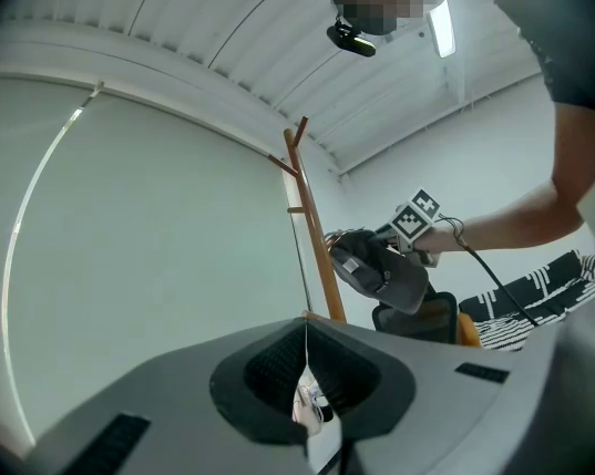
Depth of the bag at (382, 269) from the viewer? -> ~15.8 inches
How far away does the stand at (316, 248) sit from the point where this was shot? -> ~14.6 inches
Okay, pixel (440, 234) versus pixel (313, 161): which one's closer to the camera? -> Pixel (440, 234)
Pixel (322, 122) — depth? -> ~71.3 inches
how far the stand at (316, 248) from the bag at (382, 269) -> ~7.5 inches
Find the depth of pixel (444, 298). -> ~29.4 inches
